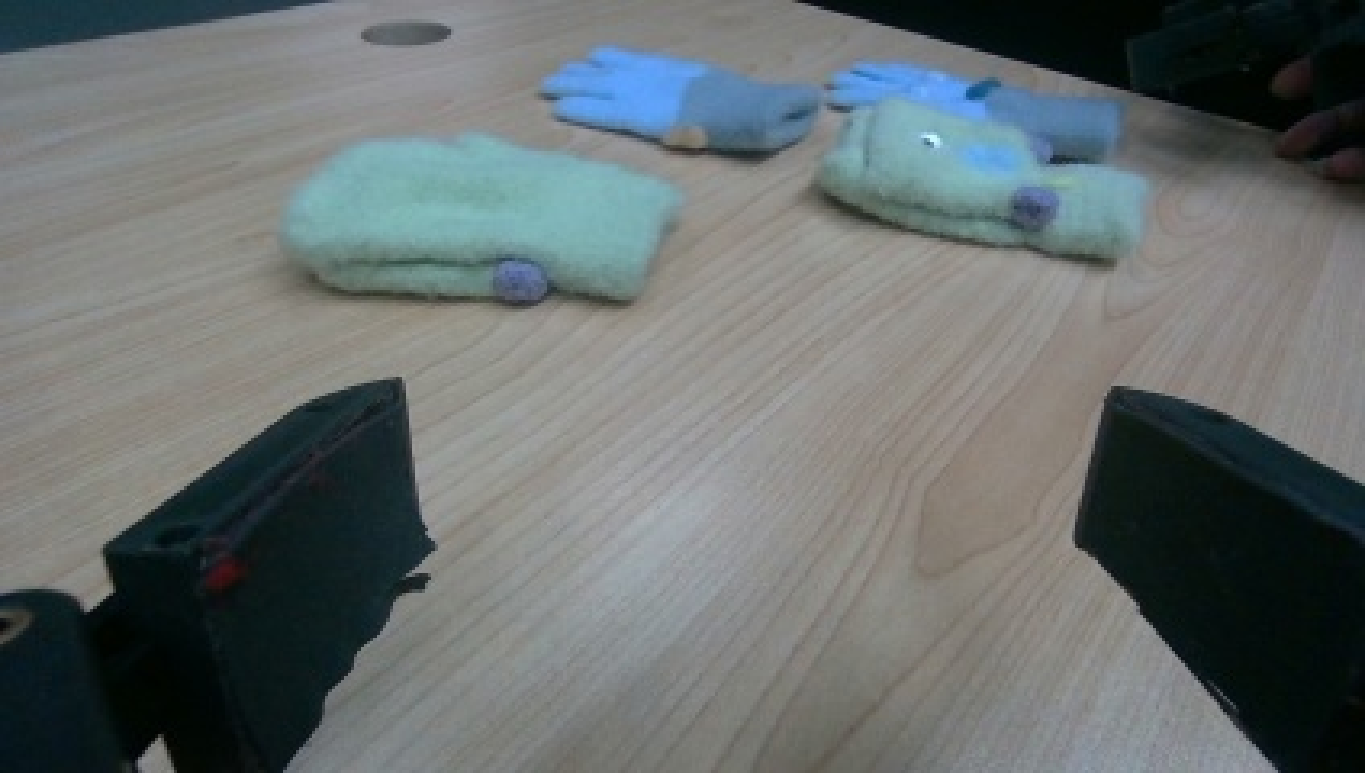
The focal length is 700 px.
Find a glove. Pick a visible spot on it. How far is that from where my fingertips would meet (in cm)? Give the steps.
Where the fingertips would meet: pixel (742, 433), depth ≈ 11.4 cm
Glove: pixel (684, 104), depth ≈ 30.4 cm
Ahead = object depth - fingertip depth = 30.4 - 11.4 = 19.0 cm
Right of the fingertips ≈ -0.9 cm
Down from the fingertips ≈ -13.1 cm
Total distance = √(ahead² + right² + down²) = √(19.0² + (-0.9)² + (-13.1)²) = 23.1 cm
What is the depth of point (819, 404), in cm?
18.4
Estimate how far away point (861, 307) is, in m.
0.218
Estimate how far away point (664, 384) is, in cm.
18.6
